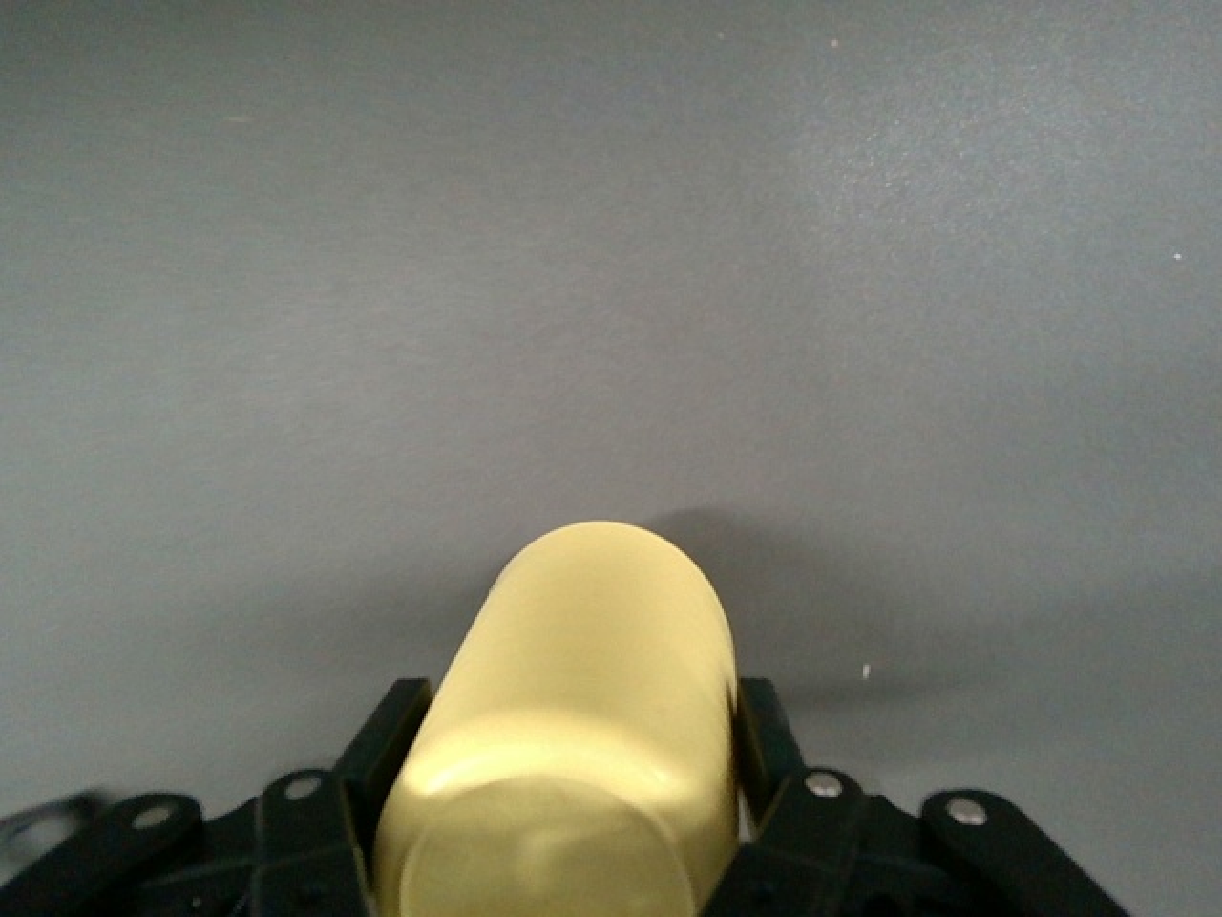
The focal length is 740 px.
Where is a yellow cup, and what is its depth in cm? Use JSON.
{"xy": [566, 782], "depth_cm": 11.0}
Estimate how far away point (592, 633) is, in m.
0.136
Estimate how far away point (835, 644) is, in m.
0.220
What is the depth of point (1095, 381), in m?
0.204
